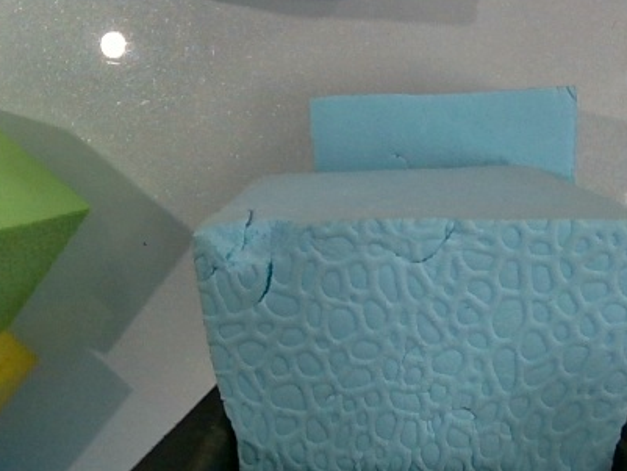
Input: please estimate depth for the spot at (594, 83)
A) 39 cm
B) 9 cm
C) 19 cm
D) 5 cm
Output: C) 19 cm
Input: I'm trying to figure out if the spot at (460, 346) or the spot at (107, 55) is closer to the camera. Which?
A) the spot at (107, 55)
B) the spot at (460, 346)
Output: B) the spot at (460, 346)
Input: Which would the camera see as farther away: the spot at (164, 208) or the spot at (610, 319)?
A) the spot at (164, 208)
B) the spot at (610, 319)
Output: A) the spot at (164, 208)
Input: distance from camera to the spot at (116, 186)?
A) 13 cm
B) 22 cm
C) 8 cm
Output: B) 22 cm
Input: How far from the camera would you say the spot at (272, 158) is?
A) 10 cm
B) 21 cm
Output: B) 21 cm
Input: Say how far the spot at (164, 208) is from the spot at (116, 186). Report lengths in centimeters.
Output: 2 cm.
